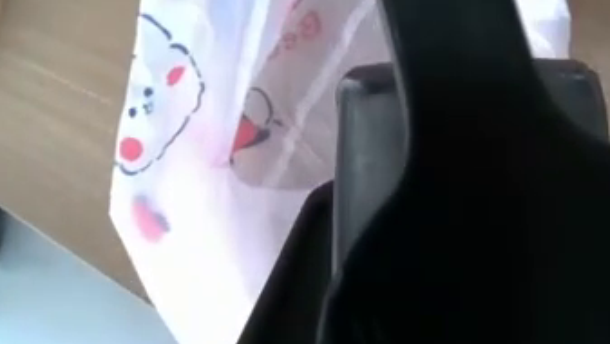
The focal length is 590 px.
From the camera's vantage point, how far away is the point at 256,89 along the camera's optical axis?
0.420 m

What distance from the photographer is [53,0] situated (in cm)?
56.3

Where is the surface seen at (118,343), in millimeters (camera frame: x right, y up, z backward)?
(-481, -450, -1597)

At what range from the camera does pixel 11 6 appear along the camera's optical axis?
599 mm

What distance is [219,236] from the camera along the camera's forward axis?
1.190ft

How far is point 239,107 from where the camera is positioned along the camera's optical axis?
1.180 feet

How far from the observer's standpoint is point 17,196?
554 millimetres

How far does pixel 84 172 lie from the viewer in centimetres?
50.7

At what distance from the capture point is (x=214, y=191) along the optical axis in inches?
14.40

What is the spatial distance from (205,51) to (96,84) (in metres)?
0.230

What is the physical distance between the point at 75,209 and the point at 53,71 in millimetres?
126

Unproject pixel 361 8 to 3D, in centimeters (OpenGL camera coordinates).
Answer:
(3.7, 10.3, -38.5)

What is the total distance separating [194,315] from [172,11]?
15.6cm

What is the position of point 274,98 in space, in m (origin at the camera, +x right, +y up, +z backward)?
(-0.019, 0.049, -0.413)

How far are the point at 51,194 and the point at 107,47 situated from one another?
13.0 cm

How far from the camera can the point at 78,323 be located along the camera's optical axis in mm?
1692

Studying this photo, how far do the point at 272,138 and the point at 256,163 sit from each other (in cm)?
2.0

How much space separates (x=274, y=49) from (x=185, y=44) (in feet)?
0.363
